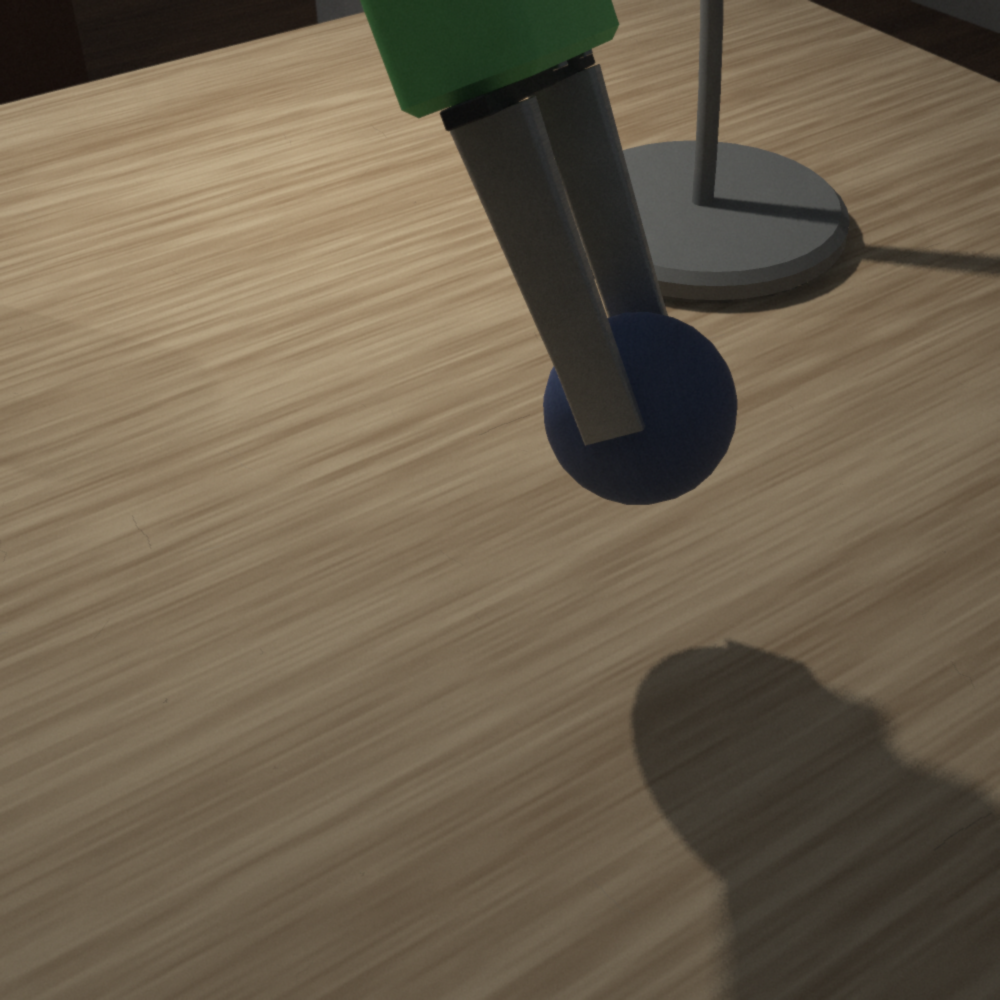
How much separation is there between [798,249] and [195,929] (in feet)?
1.46

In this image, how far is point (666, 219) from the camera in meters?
0.72

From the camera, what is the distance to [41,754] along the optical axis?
47.6 centimetres

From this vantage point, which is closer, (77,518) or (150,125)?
(77,518)

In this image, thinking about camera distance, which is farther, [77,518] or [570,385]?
[77,518]

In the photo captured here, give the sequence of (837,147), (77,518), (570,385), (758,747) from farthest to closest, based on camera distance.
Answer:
(837,147) > (77,518) > (758,747) > (570,385)

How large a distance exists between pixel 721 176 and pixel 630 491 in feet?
1.14

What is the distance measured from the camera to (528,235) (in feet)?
1.38

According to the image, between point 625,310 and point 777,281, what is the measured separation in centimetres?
20.6

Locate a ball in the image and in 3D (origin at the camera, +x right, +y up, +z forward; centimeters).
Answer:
(669, 408), at (5.5, 3.0, 44.7)

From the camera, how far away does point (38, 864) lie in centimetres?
44.2

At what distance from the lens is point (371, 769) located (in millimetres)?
469

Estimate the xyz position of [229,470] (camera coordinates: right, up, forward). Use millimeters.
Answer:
(-116, 13, 593)

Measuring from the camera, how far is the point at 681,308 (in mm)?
686

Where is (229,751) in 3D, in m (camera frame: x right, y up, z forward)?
(-0.093, -0.086, 0.476)

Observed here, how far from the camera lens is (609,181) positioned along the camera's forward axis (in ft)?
1.60

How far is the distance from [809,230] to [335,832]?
414 millimetres

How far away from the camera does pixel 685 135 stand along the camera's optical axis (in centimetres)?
83.2
